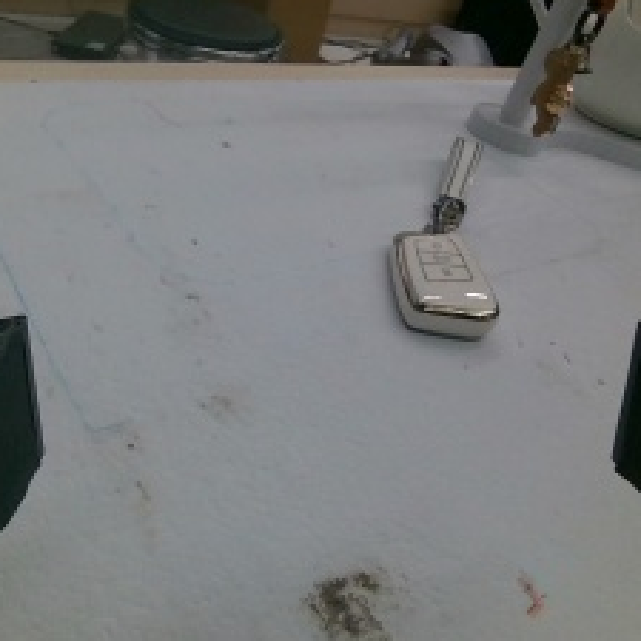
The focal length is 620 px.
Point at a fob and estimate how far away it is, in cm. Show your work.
Location: (443, 289)
Opposite edges: (394, 284), (485, 284)
Size in pixels = 485 - 394 = 91 px
Physical size ≈ 3.9 cm
Depth = focal length × physical size / size in pixels = 620 × 3.9 / 91 = 26.6 cm
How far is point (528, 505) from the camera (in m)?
0.20
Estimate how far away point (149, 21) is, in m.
1.13
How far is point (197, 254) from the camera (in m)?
0.27
